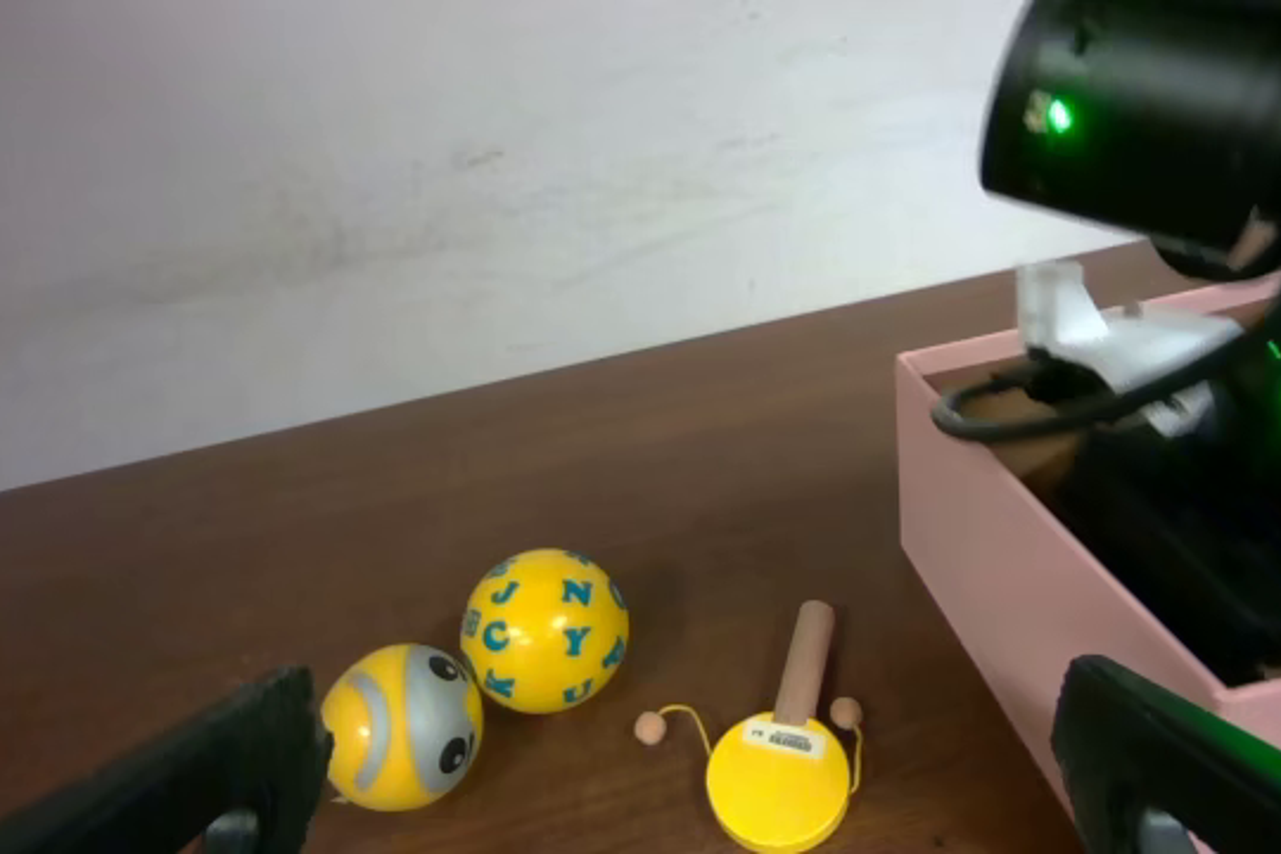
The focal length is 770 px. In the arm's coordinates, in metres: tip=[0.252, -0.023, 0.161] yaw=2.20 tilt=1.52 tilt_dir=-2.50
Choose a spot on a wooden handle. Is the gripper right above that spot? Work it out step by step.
Wooden handle: pixel (814, 625)
Where the gripper would land: below the picture
Gap right in the picture ~ 0.024 m
Gap up in the picture ~ 0.168 m
Picture right, in the arm's axes = (cos(yaw), sin(yaw)) = (cos(2.20), sin(2.20)) = (-0.589, 0.808)
Picture up, in the arm's axes = (-sin(yaw), cos(yaw)) = (-0.808, -0.589)
Move = gap right * picture right + gap up * picture up = 0.024 * (-0.589, 0.808) + 0.168 * (-0.808, -0.589) = (-0.150, -0.080) m
Target = tip + move = (0.252, -0.023) + (-0.150, -0.080) = (0.102, -0.103) m
Length of the move = sqrt((-0.150)**2 + (-0.080)**2) = 0.170 m
Lined up (within 0.02 m)? 0.170 >= 0.02, so no
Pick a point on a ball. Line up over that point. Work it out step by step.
Ball: pixel (544, 617)
Where the gripper would land: below the picture
Gap right in the picture ~ -0.075 m
Gap up in the picture ~ 0.145 m
Picture right, in the arm's axes = (cos(yaw), sin(yaw)) = (cos(2.20), sin(2.20)) = (-0.589, 0.808)
Picture up, in the arm's axes = (-sin(yaw), cos(yaw)) = (-0.808, -0.589)
Move = gap right * picture right + gap up * picture up = -0.075 * (-0.589, 0.808) + 0.145 * (-0.808, -0.589) = (-0.073, -0.146) m
Target = tip + move = (0.252, -0.023) + (-0.073, -0.146) = (0.179, -0.169) m
Length of the move = sqrt((-0.073)**2 + (-0.146)**2) = 0.163 m
Lined up before moving (within 0.02 m)? 0.163 >= 0.02, so no
